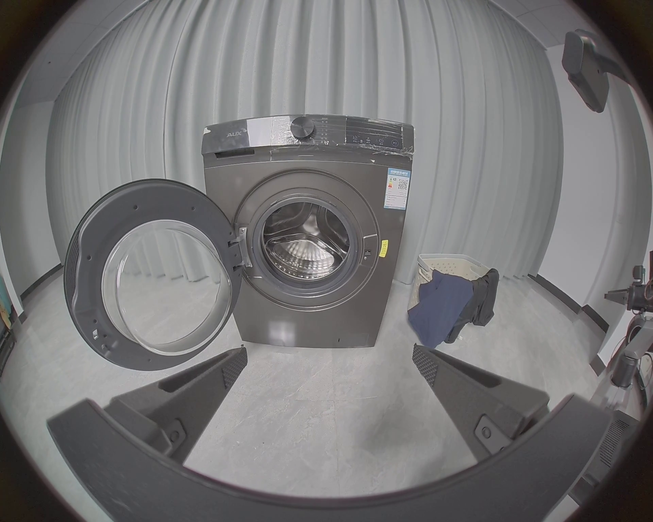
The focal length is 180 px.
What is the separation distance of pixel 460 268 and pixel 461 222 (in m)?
0.387

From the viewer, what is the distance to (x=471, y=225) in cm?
108.6

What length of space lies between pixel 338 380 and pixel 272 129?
836 millimetres

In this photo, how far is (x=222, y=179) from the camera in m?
0.428

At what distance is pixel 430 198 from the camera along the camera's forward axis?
929 millimetres

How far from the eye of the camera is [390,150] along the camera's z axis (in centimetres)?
38.8

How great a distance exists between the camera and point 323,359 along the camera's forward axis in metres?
0.678

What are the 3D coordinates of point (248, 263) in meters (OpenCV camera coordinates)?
(-0.253, 0.007, 0.548)

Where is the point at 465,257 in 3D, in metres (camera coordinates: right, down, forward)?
(0.802, -0.022, 0.857)

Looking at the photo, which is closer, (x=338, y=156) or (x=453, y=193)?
(x=338, y=156)

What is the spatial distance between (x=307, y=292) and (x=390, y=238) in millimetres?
315

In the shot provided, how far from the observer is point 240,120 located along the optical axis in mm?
361

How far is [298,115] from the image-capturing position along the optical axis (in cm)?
36.5

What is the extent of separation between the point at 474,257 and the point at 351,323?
1196 millimetres

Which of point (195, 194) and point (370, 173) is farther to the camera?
point (370, 173)

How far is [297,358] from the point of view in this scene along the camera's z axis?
68.0 centimetres

